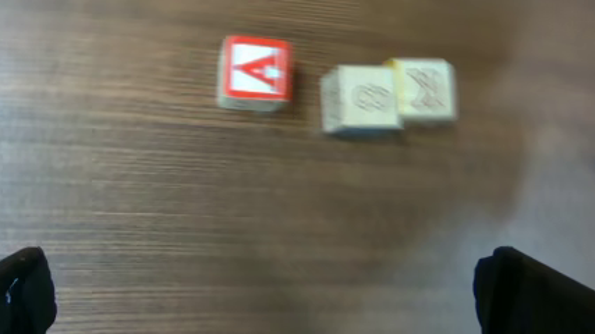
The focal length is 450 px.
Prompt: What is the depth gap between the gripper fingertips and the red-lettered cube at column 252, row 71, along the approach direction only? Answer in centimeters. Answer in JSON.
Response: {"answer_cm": 12.6}

